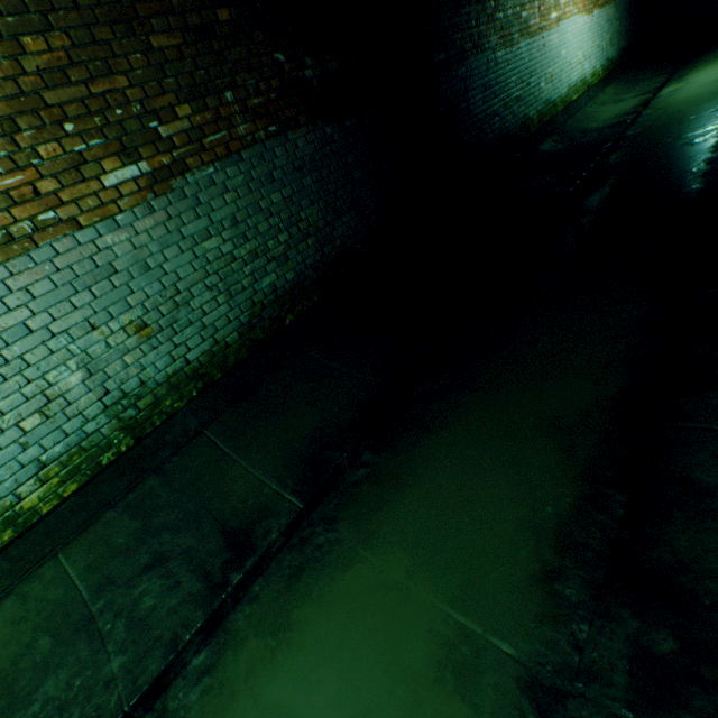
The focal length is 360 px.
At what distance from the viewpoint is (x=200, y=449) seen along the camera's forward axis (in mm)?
3092

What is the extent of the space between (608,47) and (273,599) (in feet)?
51.3

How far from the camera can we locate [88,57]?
8.53 ft

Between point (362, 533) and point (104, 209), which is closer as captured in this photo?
point (362, 533)

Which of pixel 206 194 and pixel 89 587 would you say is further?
pixel 206 194

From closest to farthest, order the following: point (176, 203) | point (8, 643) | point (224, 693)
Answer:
1. point (224, 693)
2. point (8, 643)
3. point (176, 203)

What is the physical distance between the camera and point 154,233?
304cm

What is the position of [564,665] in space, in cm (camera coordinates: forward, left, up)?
(132, -76, -113)

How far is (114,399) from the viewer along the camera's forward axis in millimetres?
2924

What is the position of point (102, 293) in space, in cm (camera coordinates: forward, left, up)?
(282, 202, 52)

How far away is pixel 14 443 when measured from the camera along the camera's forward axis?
8.33ft

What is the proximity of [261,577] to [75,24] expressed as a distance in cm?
395

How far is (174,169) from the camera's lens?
10.2 ft

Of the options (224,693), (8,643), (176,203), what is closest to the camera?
(224,693)

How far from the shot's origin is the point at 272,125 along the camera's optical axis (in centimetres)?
367

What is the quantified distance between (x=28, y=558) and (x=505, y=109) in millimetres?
9058

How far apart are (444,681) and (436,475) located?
103 centimetres

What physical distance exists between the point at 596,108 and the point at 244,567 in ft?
39.3

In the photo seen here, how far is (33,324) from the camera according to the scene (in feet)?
8.41

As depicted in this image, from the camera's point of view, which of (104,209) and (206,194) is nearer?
(104,209)

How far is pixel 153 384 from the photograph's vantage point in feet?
10.2

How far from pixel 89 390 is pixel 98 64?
2.43 metres

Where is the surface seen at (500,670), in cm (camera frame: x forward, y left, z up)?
(139, -55, -121)
